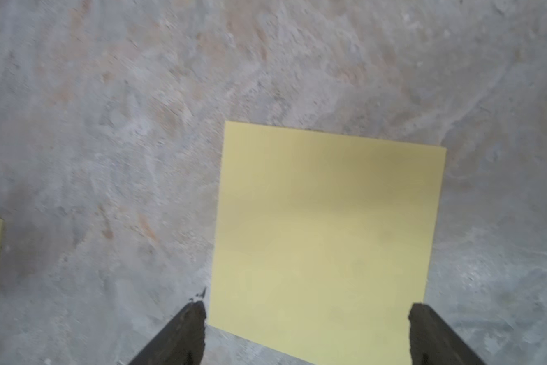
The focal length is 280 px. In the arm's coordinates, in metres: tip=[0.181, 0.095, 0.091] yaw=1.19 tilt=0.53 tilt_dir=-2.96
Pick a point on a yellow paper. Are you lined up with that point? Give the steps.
Yellow paper: at (330, 201)
Going straight down, the gripper lands at: (347, 238)
Error right in the picture ≈ -0.012 m
Error up in the picture ≈ 0.022 m
Picture right, in the arm's axes = (cos(yaw), sin(yaw)) = (cos(1.19), sin(1.19)) = (0.372, 0.928)
Picture up, in the arm's axes = (-sin(yaw), cos(yaw)) = (-0.928, 0.372)
Move = error right · picture right + error up · picture up = -0.012 · (0.372, 0.928) + 0.022 · (-0.928, 0.372) = (-0.025, -0.003) m
Goal = tip + move = (0.181, 0.095) + (-0.025, -0.003) = (0.156, 0.092) m
Length of the move = √((-0.025)² + (-0.003)²) = 0.025 m
Lined up (within 0.02 m)? 0.025 ≥ 0.02, so no
